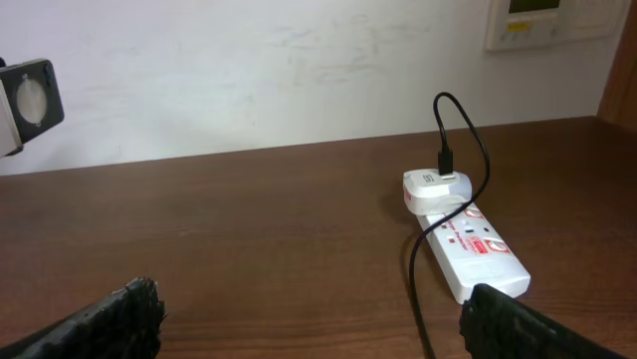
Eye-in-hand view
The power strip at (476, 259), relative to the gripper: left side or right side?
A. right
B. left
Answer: A
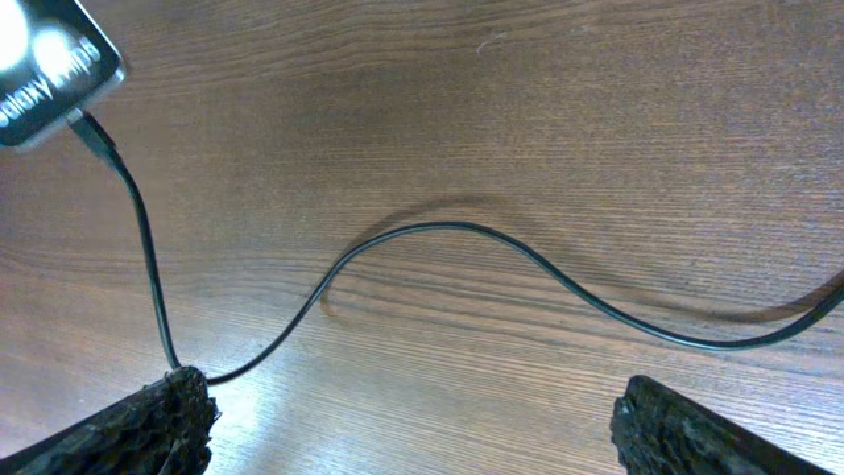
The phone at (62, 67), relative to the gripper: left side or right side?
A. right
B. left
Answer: B
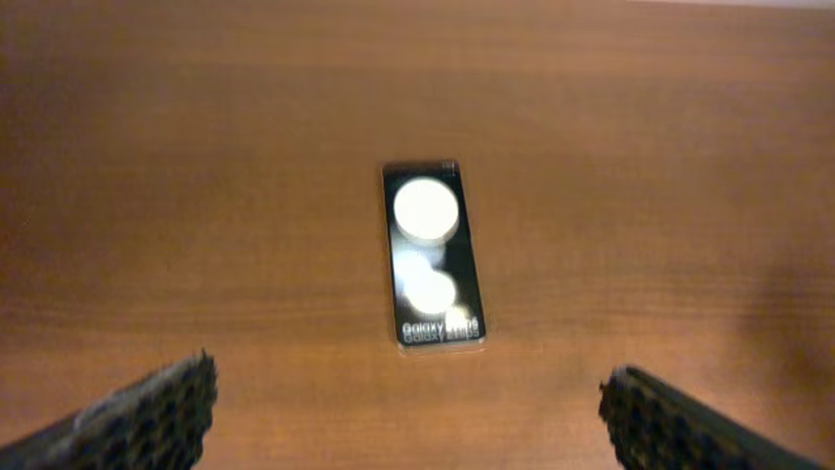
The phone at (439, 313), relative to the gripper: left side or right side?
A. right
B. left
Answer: A
